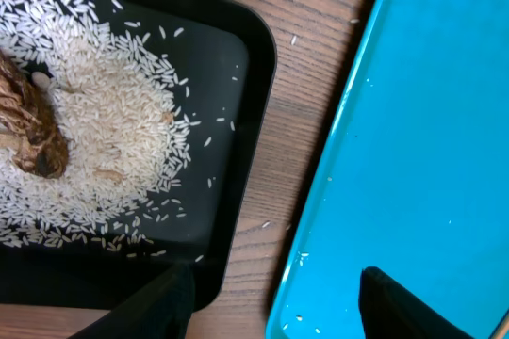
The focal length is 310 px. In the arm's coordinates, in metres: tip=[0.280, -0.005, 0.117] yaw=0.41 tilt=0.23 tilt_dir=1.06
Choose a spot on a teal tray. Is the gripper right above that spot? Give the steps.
Teal tray: pixel (443, 201)
Where the gripper would land: (248, 178)
Error right in the picture ≈ 0.163 m
Error up in the picture ≈ -0.040 m
Picture right, in the arm's axes = (cos(yaw), sin(yaw)) = (cos(0.41), sin(0.41)) = (0.917, 0.399)
Picture up, in the arm's axes = (-sin(yaw), cos(yaw)) = (-0.399, 0.917)
Move = error right × picture right + error up × picture up = 0.163 × (0.917, 0.399) + (-0.040) × (-0.399, 0.917) = (0.165, 0.028) m
New position = tip + move = (0.280, -0.005) + (0.165, 0.028) = (0.445, 0.023) m
Length of the move = √(0.165² + 0.028²) = 0.167 m
Lined up (within 0.02 m)? 0.167 ≥ 0.02, so no
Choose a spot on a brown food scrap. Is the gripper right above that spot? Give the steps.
Brown food scrap: pixel (9, 99)
Where the gripper would land: (248, 178)
Error right in the picture ≈ -0.119 m
Error up in the picture ≈ 0.047 m
Picture right, in the arm's axes = (cos(yaw), sin(yaw)) = (cos(0.41), sin(0.41)) = (0.917, 0.399)
Picture up, in the arm's axes = (-sin(yaw), cos(yaw)) = (-0.399, 0.917)
Move = error right × picture right + error up × picture up = -0.119 × (0.917, 0.399) + 0.047 × (-0.399, 0.917) = (-0.128, -0.004) m
New position = tip + move = (0.280, -0.005) + (-0.128, -0.004) = (0.152, -0.009) m
Length of the move = √((-0.128)² + (-0.004)²) = 0.128 m
Lined up (within 0.02 m)? 0.128 ≥ 0.02, so no
